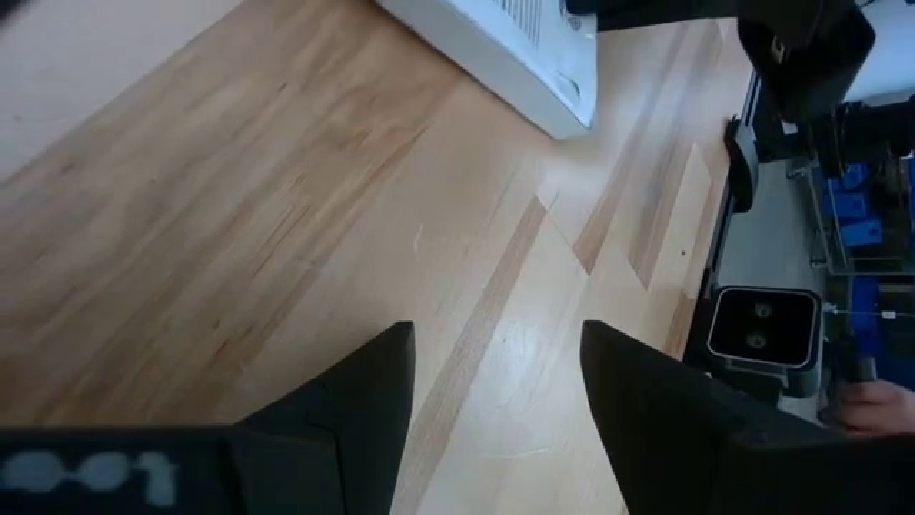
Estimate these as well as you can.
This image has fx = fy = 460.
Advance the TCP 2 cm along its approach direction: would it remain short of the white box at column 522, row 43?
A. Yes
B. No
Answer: A
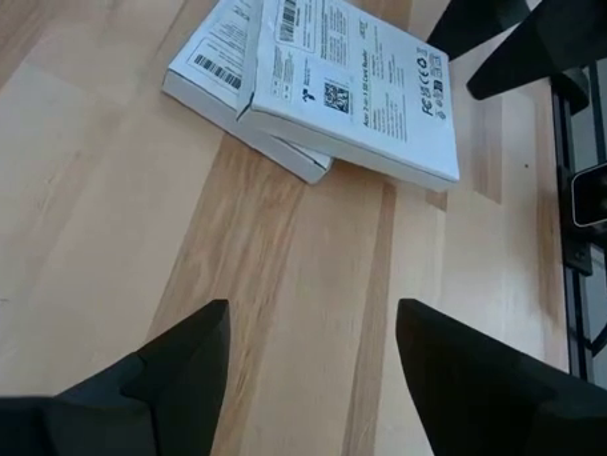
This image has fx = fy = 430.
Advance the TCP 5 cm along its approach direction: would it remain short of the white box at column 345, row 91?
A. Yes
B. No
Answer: A
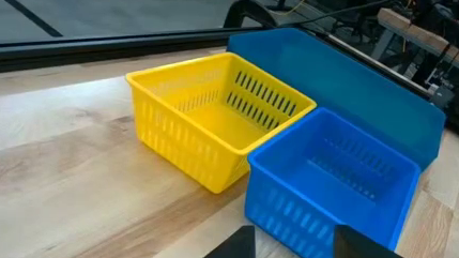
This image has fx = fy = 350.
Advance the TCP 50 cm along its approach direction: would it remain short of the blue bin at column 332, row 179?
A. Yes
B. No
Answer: B
